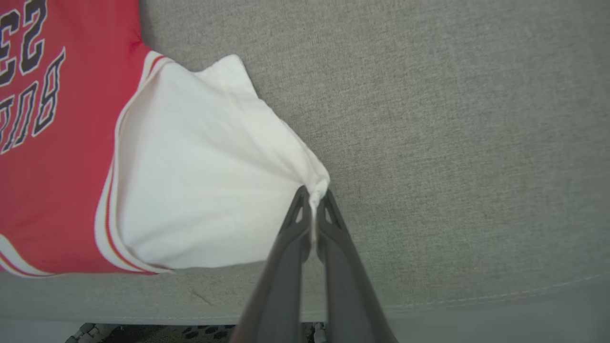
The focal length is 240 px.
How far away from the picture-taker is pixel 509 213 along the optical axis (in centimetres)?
13.1

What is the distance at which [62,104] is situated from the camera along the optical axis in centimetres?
17.1

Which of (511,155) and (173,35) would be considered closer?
(511,155)

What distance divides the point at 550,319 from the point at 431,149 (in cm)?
12.6

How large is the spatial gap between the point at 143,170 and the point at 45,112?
0.115 metres

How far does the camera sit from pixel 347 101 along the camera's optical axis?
14.2 centimetres

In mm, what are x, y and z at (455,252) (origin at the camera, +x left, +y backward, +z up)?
(-89, -136, -49)

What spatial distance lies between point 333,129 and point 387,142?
0.033m

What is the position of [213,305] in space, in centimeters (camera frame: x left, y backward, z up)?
(6.8, -17.2, -10.1)

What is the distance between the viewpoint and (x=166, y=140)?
147 mm

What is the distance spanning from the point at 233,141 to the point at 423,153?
0.113 metres

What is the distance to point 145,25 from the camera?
166 millimetres

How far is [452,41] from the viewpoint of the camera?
0.134 metres

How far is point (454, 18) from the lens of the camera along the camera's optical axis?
0.439 ft

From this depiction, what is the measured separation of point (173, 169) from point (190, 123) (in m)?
0.031

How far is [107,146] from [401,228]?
204 mm

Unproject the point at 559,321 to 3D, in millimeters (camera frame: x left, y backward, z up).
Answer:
(-155, -131, -92)

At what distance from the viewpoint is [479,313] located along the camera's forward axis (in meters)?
0.137

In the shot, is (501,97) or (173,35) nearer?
(501,97)

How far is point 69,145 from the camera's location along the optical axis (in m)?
0.168

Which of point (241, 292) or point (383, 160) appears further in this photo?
point (241, 292)
